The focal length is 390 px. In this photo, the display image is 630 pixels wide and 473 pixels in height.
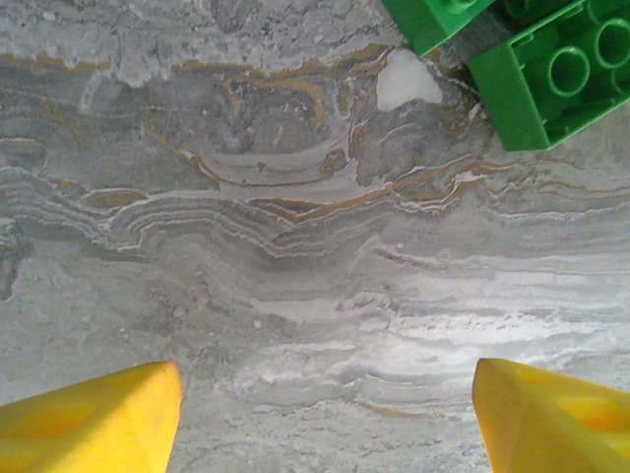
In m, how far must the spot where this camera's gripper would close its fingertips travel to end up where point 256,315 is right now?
0.04

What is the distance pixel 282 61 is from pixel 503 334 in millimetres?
122

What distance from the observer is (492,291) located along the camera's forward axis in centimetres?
13.8

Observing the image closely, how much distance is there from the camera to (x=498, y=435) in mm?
81

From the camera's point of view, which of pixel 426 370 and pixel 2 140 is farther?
pixel 426 370

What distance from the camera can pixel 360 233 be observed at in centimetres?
12.6

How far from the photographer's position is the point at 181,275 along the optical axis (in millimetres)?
118

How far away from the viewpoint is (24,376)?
0.12 m

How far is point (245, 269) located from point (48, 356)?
6.5 cm

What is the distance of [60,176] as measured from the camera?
0.11 metres

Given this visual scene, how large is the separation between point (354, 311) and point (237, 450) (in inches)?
2.47

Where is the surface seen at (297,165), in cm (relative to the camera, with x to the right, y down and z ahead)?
(-0.7, -2.2, 11.9)

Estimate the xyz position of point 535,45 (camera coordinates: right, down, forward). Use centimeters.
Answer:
(6.2, -5.5, 11.0)

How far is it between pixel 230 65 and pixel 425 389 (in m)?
0.13

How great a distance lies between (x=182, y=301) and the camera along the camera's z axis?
4.71 inches

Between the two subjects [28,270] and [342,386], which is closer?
[28,270]

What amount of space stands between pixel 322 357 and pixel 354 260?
35mm

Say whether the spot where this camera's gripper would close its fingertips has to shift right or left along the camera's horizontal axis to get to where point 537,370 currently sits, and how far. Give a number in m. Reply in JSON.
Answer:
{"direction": "right", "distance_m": 0.045}

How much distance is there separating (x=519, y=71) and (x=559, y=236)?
0.221 feet

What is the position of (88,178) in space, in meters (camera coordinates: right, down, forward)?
(-0.066, -0.017, 0.109)

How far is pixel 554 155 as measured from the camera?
13.3 cm

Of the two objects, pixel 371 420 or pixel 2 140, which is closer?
pixel 2 140

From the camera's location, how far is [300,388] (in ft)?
0.43

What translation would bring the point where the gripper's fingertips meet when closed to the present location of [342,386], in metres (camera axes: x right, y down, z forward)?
(0.006, 0.017, 0.041)

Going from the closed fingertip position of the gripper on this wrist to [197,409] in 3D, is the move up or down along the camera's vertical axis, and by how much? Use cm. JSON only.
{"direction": "down", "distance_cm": 2.2}
